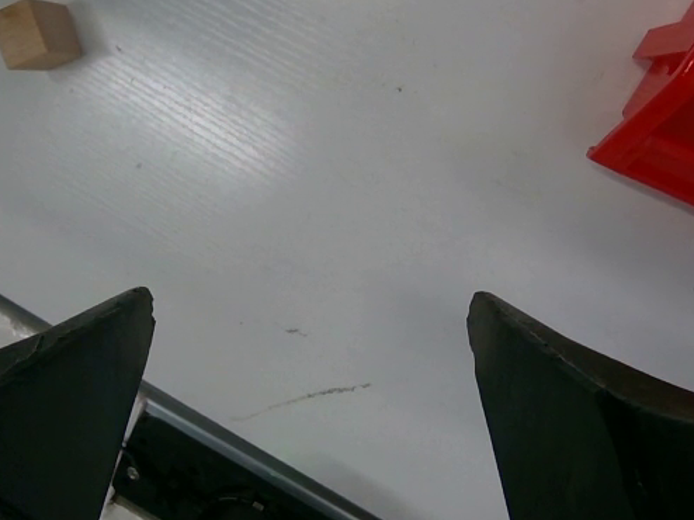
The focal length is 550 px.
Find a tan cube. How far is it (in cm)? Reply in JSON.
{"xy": [34, 31], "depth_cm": 29.3}
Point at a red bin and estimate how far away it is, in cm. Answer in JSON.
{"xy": [677, 151], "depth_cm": 23.0}
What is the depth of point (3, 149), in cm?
35.3
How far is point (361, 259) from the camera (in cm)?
31.9
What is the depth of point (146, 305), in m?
0.146
